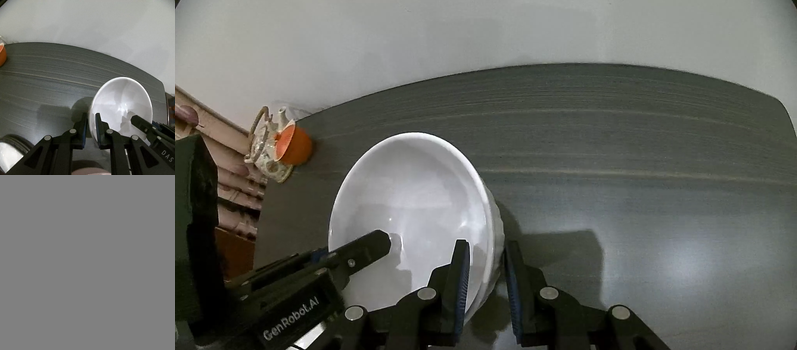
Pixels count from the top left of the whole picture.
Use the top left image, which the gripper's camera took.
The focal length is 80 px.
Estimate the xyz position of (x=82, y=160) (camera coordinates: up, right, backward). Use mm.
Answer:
(-196, -17, -160)

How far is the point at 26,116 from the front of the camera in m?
0.166

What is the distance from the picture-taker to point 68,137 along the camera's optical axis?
0.065m

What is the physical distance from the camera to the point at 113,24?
18.5 cm

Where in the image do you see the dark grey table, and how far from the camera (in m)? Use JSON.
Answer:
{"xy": [38, 87], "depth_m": 0.202}

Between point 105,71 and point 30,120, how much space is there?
27.3 centimetres

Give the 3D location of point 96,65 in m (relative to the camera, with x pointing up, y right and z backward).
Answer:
(0.074, 0.030, -0.275)

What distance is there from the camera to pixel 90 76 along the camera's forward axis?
0.254 m

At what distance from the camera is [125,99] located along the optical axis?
13.7 centimetres

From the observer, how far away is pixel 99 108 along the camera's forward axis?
0.136m

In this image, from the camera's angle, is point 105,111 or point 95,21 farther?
point 95,21

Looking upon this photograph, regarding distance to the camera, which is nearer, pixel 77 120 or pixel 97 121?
pixel 97 121

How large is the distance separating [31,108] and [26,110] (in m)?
0.018

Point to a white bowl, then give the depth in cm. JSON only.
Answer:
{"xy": [122, 105], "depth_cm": 14.2}

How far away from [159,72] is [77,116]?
0.465 metres

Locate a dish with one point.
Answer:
(7, 155)

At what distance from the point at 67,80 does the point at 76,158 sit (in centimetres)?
21.9

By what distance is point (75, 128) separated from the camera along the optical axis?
8.1 cm

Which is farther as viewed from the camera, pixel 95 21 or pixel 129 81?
pixel 95 21

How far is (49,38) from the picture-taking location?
24.7 centimetres
